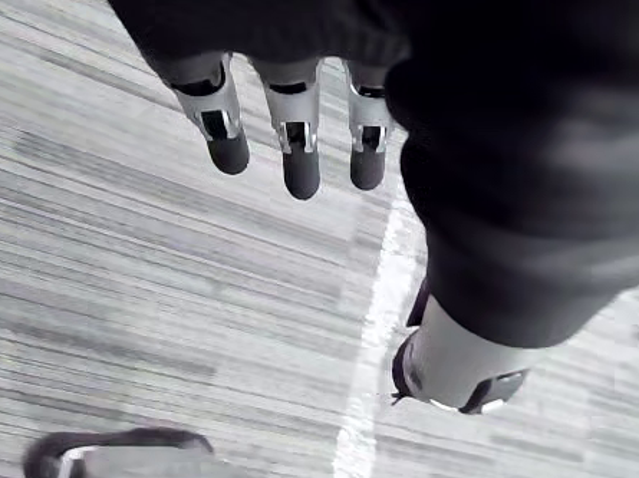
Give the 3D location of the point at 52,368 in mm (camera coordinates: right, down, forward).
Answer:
(-265, 129, 453)

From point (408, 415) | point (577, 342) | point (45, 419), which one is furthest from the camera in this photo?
point (577, 342)

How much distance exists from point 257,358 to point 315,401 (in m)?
0.09

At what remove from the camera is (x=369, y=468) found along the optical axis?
1.691 ft

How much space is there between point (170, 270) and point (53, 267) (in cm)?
11.1

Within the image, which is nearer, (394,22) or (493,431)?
(394,22)

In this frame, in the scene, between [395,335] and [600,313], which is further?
[600,313]

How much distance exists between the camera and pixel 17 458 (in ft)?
1.41

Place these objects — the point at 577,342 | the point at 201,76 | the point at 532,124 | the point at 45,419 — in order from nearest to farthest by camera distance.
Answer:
the point at 532,124 < the point at 201,76 < the point at 45,419 < the point at 577,342

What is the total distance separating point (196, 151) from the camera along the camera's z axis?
0.54 meters

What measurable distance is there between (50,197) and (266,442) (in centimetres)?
35.5

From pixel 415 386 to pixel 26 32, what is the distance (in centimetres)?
59.6

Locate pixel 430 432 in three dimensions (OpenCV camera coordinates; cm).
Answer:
(14.4, 25.0, 54.4)

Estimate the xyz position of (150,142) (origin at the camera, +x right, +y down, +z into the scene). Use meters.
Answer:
(-0.195, -0.112, 0.523)

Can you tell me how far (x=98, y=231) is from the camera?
19.22 inches

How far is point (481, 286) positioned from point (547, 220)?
19 mm

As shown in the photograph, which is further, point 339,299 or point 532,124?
point 339,299

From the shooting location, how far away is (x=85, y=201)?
1.612ft

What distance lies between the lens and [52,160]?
493mm

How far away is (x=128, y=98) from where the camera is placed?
528 mm

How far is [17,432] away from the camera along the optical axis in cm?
43.4

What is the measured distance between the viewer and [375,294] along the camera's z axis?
0.56 metres

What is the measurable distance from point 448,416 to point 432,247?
551 millimetres
